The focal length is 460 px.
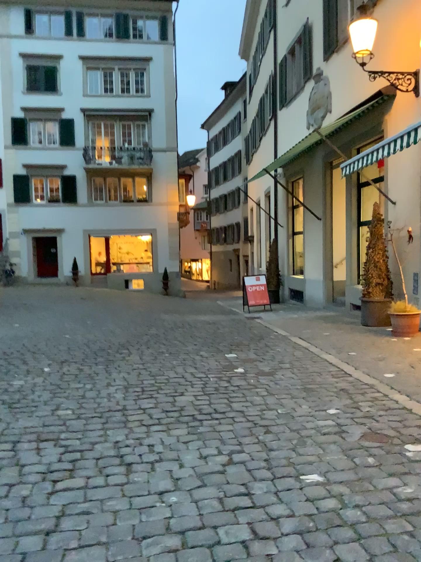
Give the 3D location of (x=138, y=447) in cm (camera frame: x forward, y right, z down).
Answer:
(311, -48, 116)

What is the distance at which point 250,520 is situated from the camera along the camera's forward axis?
2.26m

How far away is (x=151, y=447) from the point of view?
3.12 metres

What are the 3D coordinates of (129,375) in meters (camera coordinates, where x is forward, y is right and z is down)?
(4.89, -0.84, 1.06)

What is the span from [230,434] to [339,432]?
79cm

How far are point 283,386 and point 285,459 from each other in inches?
63.7

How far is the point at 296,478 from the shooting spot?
8.77 feet

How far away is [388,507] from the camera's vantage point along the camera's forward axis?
2.36m

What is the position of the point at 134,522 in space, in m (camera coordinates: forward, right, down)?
(2.24, -0.37, 1.19)

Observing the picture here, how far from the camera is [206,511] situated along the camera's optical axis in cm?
234

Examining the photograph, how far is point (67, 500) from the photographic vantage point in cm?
244

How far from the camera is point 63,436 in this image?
10.8 feet

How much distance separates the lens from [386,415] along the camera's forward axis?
146 inches

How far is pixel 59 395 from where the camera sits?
13.8 feet
